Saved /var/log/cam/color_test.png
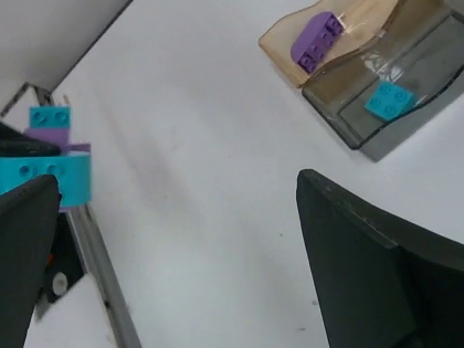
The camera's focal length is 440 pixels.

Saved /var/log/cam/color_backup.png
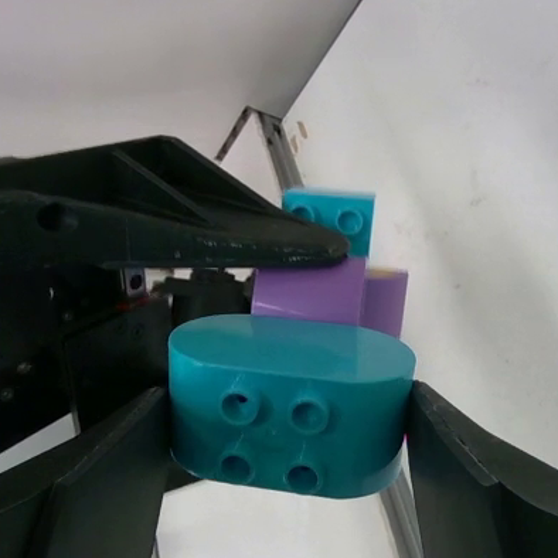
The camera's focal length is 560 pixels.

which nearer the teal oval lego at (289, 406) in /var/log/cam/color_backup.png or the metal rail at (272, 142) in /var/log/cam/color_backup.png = The teal oval lego.
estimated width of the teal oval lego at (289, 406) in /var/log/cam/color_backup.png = 5.7 cm.
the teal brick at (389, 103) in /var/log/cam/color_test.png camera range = 39.7 cm.
